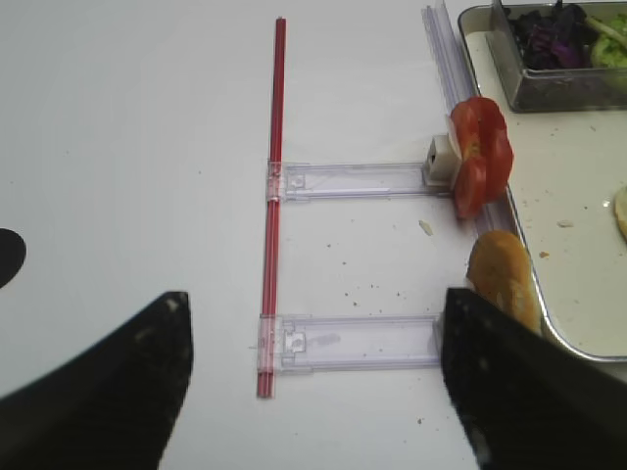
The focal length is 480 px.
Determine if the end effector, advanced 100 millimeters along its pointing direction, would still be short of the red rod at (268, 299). Yes.
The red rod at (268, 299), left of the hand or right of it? Left, that's it.
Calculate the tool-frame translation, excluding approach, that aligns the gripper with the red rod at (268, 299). Move the gripper 33 millimeters left and 118 millimeters down.
